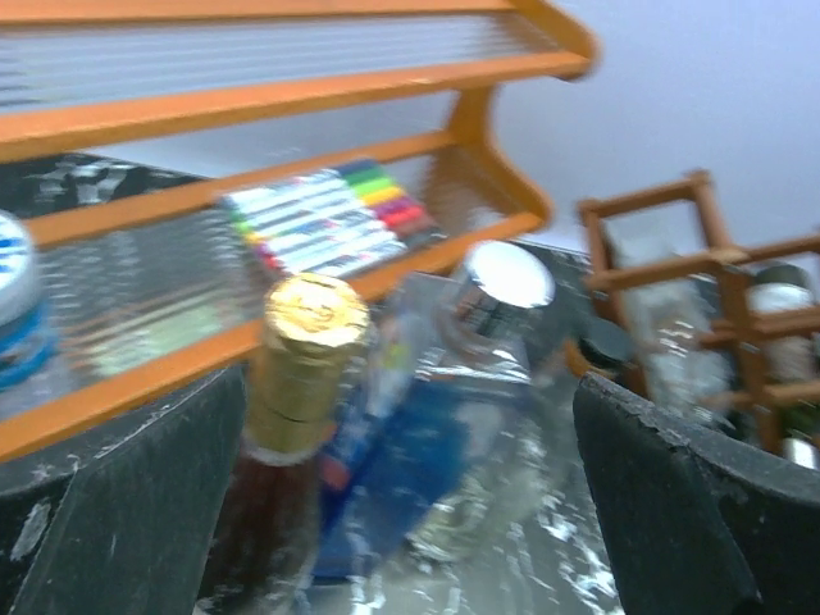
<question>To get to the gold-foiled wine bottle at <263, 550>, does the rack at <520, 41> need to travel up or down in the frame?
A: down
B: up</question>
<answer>A</answer>
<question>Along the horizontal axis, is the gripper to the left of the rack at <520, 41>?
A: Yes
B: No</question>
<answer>A</answer>
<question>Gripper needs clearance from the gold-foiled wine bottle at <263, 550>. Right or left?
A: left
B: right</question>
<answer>B</answer>
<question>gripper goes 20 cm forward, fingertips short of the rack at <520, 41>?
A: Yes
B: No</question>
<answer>A</answer>
